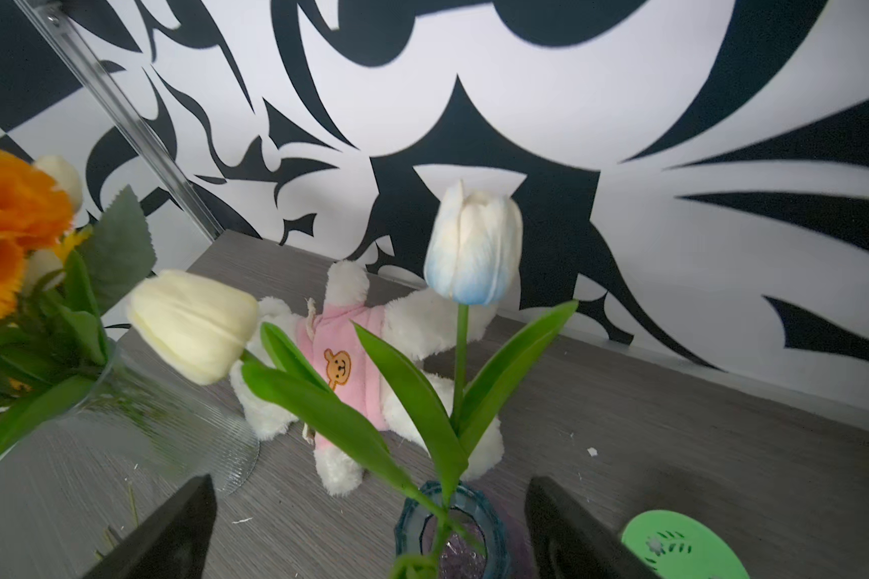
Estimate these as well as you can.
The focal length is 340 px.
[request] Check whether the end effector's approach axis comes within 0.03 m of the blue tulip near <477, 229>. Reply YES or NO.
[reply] NO
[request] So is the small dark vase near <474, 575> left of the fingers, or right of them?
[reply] Right, no doubt.
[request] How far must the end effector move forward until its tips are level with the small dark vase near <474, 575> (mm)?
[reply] The small dark vase near <474, 575> is 36 mm ahead.
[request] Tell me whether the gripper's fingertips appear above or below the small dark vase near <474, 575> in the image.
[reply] The gripper's fingertips appear above the small dark vase near <474, 575> in the image.
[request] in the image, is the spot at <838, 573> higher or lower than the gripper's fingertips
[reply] The spot at <838, 573> is lower in the image.
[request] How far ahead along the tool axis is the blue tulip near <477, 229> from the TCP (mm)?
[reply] 57 mm more.
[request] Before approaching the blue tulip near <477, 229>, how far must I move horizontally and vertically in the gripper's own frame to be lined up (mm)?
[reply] To center the blue tulip near <477, 229> on the tool axis, the gripper moves 33 mm to the right and 54 mm up.
